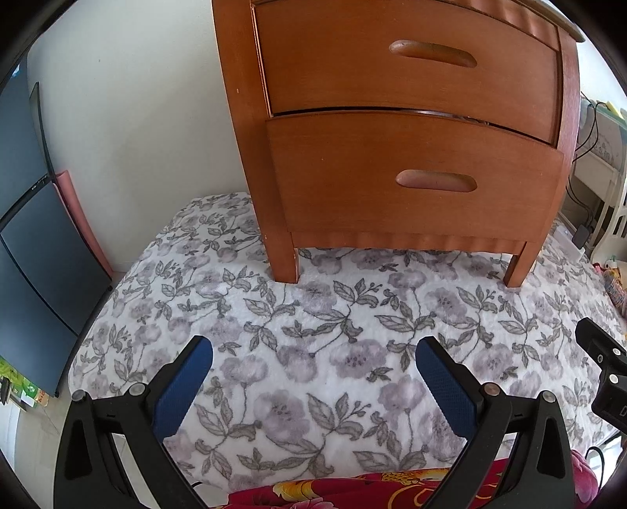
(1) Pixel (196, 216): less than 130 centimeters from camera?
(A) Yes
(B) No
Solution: (A)
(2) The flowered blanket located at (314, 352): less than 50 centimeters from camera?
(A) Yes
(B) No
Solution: (A)
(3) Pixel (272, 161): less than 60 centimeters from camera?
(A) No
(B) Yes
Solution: (B)
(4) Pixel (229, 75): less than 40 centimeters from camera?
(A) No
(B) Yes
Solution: (B)
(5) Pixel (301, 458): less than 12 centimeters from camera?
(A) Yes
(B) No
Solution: (B)
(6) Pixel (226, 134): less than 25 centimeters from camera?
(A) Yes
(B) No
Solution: (B)
